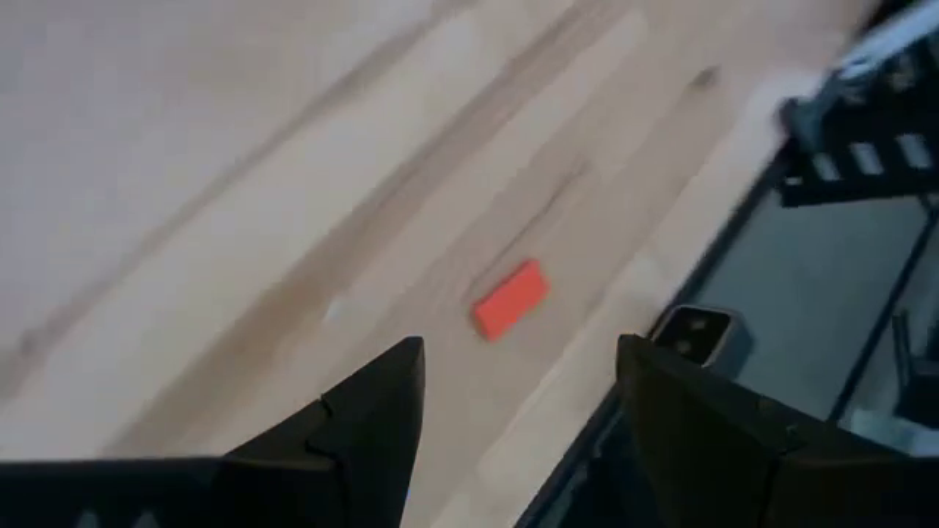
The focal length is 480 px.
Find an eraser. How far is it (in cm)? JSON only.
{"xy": [511, 299], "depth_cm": 25.4}
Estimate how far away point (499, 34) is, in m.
0.257
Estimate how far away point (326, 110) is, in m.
0.217
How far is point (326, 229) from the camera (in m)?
0.216
